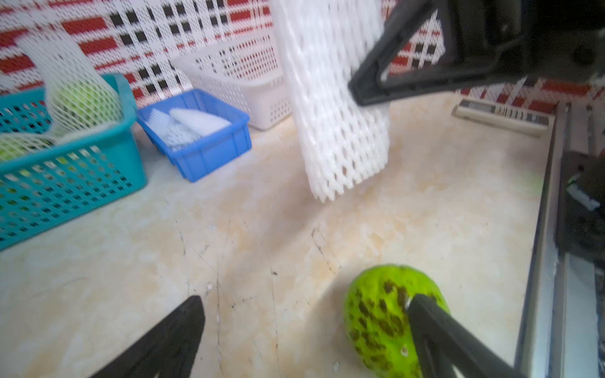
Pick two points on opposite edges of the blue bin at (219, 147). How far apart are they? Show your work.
Actual span ≈ 13.8 cm
Edge pixels: (159, 150), (233, 107)
Span in pixels = √((233 − 159)² + (150 − 107)²) = 86 px
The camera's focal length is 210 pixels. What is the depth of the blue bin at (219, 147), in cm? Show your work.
Depth = focal length × actual span ÷ span in pixels = 210 × 13.8 ÷ 86 = 33.7 cm
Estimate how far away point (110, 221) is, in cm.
29.1
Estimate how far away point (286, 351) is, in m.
0.184
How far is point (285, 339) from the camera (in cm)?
19.0
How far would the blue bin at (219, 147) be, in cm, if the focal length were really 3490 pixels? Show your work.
Depth = focal length × actual span ÷ span in pixels = 3490 × 13.8 ÷ 86 = 560.0 cm
